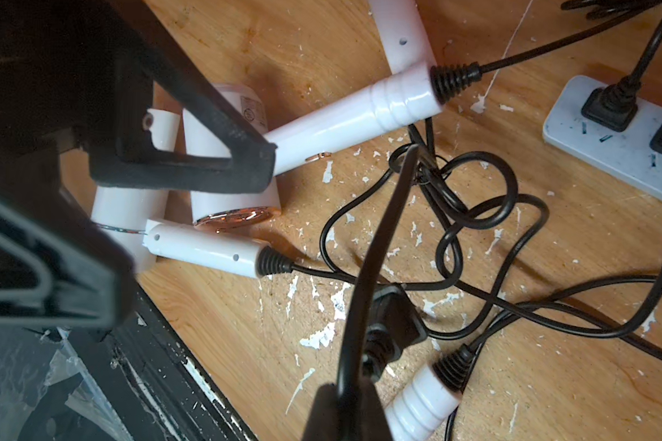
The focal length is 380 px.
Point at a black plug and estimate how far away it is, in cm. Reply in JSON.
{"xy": [609, 107], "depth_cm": 23.5}
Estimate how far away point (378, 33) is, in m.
0.344
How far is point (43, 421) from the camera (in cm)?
48.4
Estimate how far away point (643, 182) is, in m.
0.237
